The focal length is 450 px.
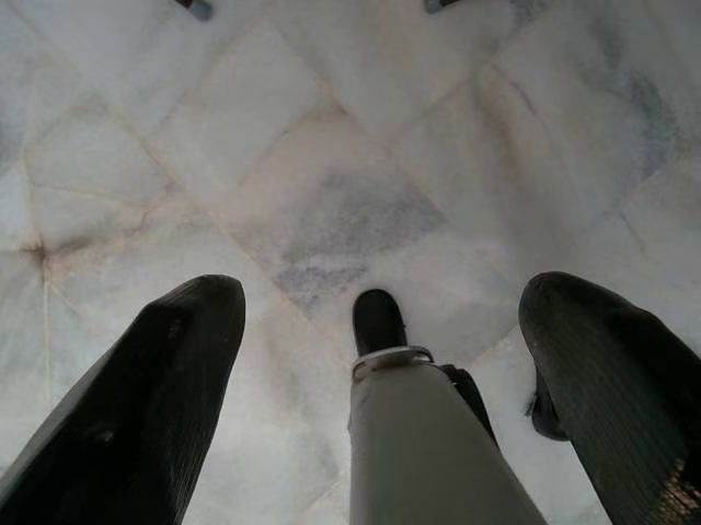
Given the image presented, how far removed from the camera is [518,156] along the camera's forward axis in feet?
2.13

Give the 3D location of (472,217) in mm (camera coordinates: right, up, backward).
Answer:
(171, 70, -651)

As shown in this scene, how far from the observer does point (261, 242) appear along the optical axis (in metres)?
0.66

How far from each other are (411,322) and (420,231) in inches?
5.25

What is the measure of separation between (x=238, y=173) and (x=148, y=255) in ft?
0.59

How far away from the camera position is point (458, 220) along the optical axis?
652 mm

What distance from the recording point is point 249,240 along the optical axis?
2.150ft

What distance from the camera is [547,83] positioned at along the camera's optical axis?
2.132 ft

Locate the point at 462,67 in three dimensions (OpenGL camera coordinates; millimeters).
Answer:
(157, 291, -650)

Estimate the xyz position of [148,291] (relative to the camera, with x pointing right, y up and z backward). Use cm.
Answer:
(-30.8, -3.9, -66.0)

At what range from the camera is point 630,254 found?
0.65 metres

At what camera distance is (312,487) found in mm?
657

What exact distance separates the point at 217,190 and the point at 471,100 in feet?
1.30

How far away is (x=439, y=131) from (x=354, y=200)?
0.528 ft

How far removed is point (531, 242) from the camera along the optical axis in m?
0.65

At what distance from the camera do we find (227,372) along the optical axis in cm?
9.4

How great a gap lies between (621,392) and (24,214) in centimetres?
80.8

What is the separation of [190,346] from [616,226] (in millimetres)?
713
